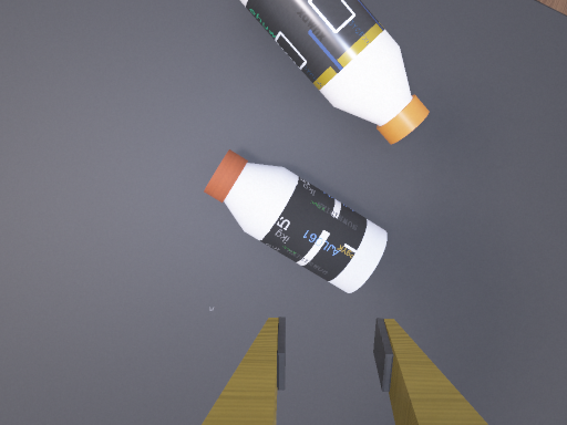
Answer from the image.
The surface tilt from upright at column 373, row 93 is 55°.
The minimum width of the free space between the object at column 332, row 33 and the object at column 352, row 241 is 5 centimetres.
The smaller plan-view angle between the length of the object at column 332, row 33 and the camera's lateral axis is 47°.
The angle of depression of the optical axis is 82°.
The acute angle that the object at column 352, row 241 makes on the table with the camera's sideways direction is 32°.
